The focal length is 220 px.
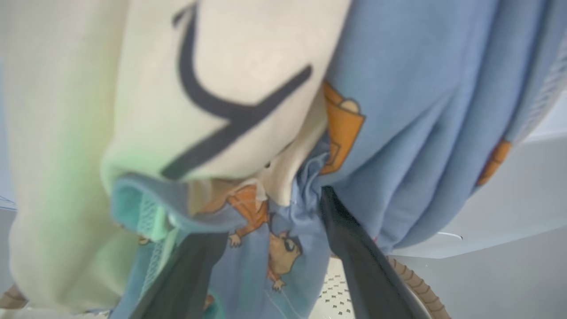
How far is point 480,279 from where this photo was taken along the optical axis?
0.324m

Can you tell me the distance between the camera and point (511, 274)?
33.8 centimetres

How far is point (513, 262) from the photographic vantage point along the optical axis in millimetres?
349

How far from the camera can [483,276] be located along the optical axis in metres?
0.328

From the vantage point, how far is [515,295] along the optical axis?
0.321m

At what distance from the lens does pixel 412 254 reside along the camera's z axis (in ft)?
1.043

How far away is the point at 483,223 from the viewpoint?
20.3 centimetres

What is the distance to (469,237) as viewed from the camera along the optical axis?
247 mm

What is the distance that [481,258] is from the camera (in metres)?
0.344
